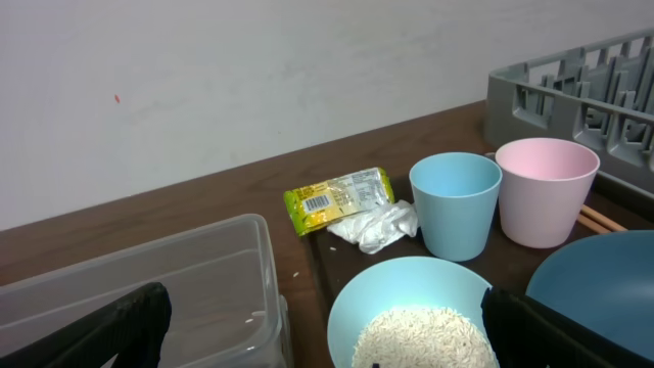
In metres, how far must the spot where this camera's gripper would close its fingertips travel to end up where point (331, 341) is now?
0.140

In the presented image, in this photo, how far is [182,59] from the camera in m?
0.508

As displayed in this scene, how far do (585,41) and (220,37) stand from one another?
0.681 m

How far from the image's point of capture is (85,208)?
584 mm

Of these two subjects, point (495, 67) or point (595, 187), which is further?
point (495, 67)

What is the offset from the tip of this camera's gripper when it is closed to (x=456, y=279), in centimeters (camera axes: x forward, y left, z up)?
(15.2, -9.5, -3.7)

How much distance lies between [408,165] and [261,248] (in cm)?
31.1

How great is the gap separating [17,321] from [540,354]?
35.9 cm

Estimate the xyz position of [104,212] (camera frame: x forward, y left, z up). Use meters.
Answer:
(0.556, 0.381, -0.046)

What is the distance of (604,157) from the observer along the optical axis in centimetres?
32.5

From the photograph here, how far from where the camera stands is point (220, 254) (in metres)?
0.278

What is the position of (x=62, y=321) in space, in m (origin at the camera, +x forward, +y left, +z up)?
(0.272, 0.221, -0.113)

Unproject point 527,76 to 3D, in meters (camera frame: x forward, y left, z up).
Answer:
(0.486, -0.292, 0.161)

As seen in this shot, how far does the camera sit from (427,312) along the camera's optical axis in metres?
0.255

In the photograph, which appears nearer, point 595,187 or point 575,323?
point 575,323

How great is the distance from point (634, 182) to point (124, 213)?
663mm

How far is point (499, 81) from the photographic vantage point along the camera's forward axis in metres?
0.449

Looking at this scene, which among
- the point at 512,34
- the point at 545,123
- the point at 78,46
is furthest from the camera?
the point at 512,34

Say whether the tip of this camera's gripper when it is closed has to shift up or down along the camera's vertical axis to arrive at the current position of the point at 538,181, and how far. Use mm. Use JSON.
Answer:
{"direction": "up", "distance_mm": 36}

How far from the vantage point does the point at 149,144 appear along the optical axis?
0.556m

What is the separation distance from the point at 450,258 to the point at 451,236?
30 millimetres

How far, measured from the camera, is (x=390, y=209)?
383 mm

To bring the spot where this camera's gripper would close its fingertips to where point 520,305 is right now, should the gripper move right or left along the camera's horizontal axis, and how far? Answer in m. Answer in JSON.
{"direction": "right", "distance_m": 0.047}

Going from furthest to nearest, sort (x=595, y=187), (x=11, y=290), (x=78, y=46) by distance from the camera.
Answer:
(x=78, y=46) → (x=595, y=187) → (x=11, y=290)

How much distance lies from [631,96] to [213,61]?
2.053 ft

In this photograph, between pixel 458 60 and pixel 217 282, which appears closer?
pixel 217 282

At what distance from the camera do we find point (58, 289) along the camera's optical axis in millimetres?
259
